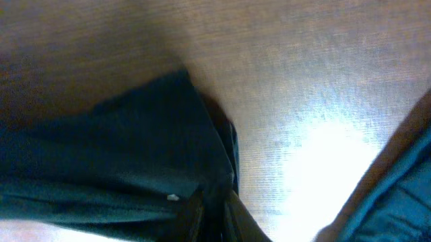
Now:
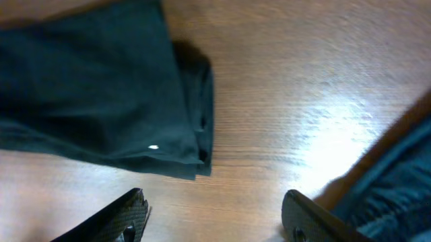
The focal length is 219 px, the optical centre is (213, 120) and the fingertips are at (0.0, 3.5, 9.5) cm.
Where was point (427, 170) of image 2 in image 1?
[398, 216]
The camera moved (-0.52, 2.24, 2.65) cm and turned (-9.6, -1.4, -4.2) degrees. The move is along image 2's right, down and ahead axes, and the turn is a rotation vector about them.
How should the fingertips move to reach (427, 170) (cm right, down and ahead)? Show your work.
Match in image 1: (398, 216)
Lens distortion: small
With the camera's turn undone = (398, 216) rotated by (9.6, 1.4, 4.2) degrees = (390, 189)
Disparity in x = 390 - 427 = -37 px
Pixels from centre = 390 - 213 = 177 px
Depth = (focal length * move right - pixels from centre * move ahead) / disparity = (219 * (-0.52) - 177 * 2.65) / (-37) = (-113.88 - 469.05) / (-37) = -582.93 / (-37) = 15.8 cm
Right of the camera: about 15.6 cm
Down from the camera: about 3.7 cm
From the fingertips = (right, down, depth) - fingertips = (15.6, 3.7, 15.8) - (0.0, 3.5, 9.5) = (15.6, 0.2, 6.3) cm
Is that point where the fingertips would close? no
